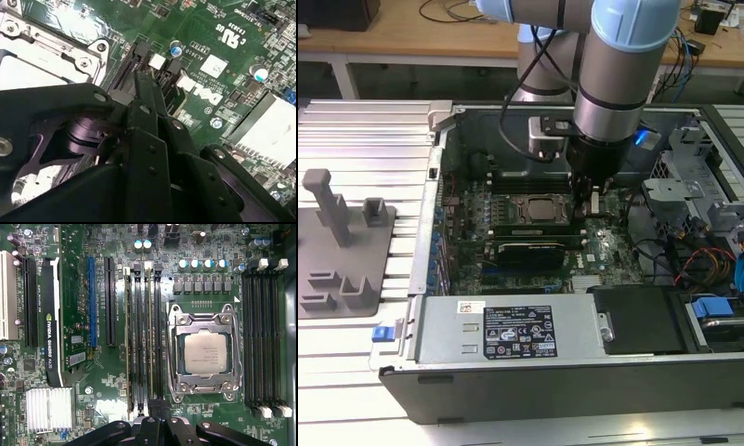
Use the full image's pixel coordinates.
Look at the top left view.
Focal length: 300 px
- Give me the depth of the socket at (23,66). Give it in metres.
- Close to 0.173 m.
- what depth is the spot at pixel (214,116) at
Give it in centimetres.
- The depth is 20.7 cm.
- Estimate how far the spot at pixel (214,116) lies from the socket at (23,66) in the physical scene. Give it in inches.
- About 5.0 in.
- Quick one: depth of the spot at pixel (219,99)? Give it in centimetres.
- I'd estimate 20.0 cm.
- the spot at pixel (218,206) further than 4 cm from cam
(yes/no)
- yes
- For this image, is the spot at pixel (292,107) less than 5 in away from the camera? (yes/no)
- no
